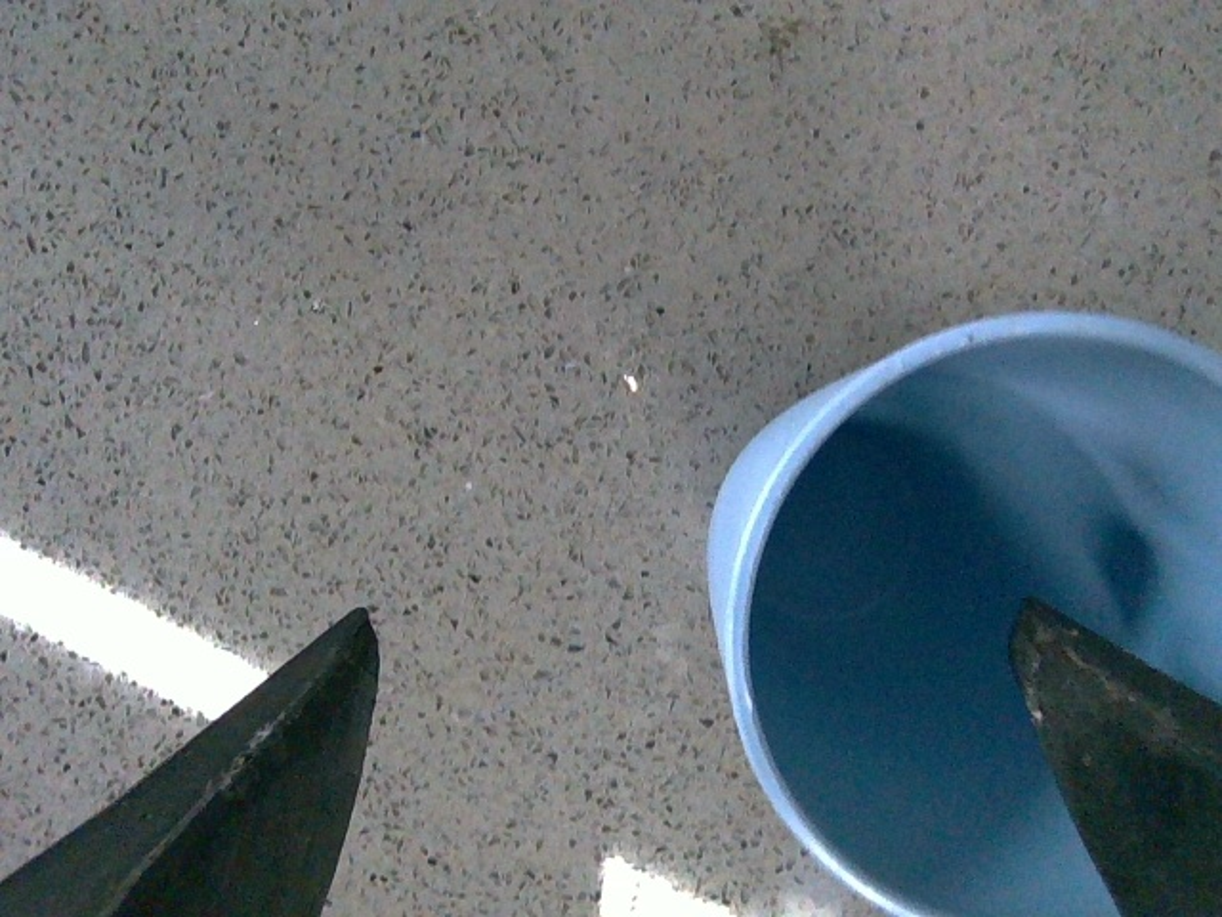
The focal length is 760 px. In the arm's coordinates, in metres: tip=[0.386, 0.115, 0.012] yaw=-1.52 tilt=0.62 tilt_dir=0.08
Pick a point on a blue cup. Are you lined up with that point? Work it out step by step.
Blue cup: pixel (888, 610)
Going straight down, the gripper lands at: (647, 589)
Offset right in the picture ≈ 0.061 m
Offset up in the picture ≈ -0.004 m
Picture right, in the arm's axes = (cos(yaw), sin(yaw)) = (cos(-1.52), sin(-1.52)) = (0.051, -0.999)
Picture up, in the arm's axes = (-sin(yaw), cos(yaw)) = (0.999, 0.051)
Move = offset right × picture right + offset up × picture up = 0.061 × (0.051, -0.999) + (-0.004) × (0.999, 0.051) = (-0.001, -0.061) m
Target = tip + move = (0.386, 0.115) + (-0.001, -0.061) = (0.385, 0.054) m
Length of the move = √((-0.001)² + (-0.061)²) = 0.061 m
Lined up (within 0.02 m)? 0.061 ≥ 0.02, so no
